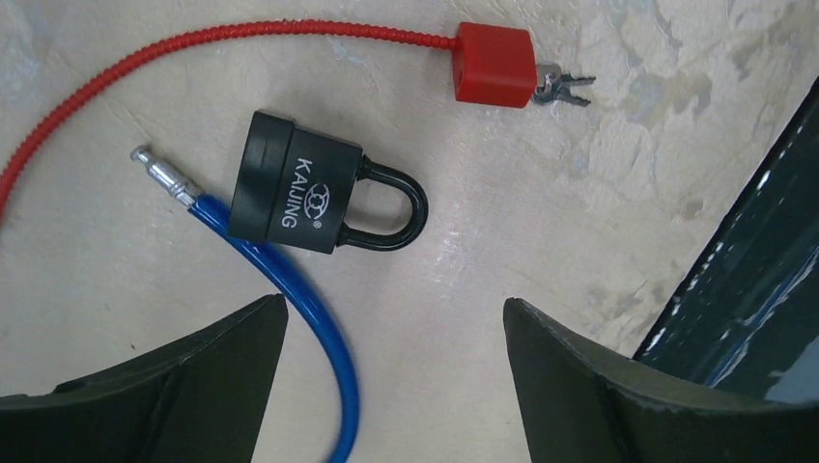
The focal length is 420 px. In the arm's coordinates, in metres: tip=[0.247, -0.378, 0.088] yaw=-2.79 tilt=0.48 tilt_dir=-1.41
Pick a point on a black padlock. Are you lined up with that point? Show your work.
Black padlock: at (302, 168)
Where the gripper would land: (386, 238)
Gap right in the picture ≈ -0.036 m
Gap up in the picture ≈ 0.039 m
Picture right, in the arm's axes = (cos(yaw), sin(yaw)) = (cos(-2.79), sin(-2.79)) = (-0.939, -0.344)
Picture up, in the arm's axes = (-sin(yaw), cos(yaw)) = (0.344, -0.939)
Move = gap right · picture right + gap up · picture up = -0.036 · (-0.939, -0.344) + 0.039 · (0.344, -0.939) = (0.047, -0.024) m
Goal = tip + move = (0.247, -0.378) + (0.047, -0.024) = (0.294, -0.402) m
Distance to move = √(0.047² + (-0.024)²) = 0.053 m
Lined up (within 0.02 m)? 0.053 ≥ 0.02, so no
